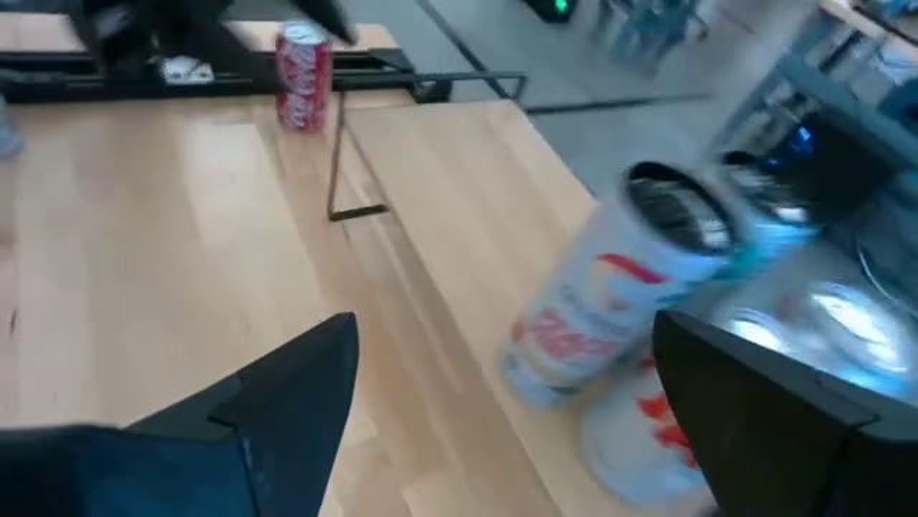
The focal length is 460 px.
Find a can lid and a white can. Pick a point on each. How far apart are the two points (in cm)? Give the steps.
Can lid: at (674, 203), depth ≈ 20.7 cm
White can: at (651, 246), depth ≈ 19.5 cm
Difference in the image plane ≈ 2.5 cm
Depth difference = 20.7 − 19.5 = 1.2 cm
Total distance = √(difference in the image plane² + depth difference²) = √(2.5² + 1.2²) = 2.8 cm
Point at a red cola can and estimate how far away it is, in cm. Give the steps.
Pixel: (301, 42)
Edges: (278, 76), (330, 76)
Size in pixels = 330 − 278 = 52 px
Physical size ≈ 6.0 cm
Depth = focal length × physical size ÷ size in pixels = 460 × 6.0 ÷ 52 = 53.1 cm
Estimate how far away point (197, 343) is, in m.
0.401
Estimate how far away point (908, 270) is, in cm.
225.5
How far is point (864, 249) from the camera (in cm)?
238.8
